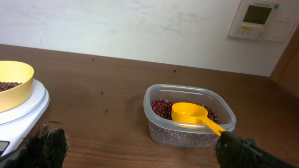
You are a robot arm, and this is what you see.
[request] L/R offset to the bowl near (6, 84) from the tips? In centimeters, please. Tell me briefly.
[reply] 26.9 cm left, more or less.
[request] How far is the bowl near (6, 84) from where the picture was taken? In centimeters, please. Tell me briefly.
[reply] About 30.8 cm from the camera.
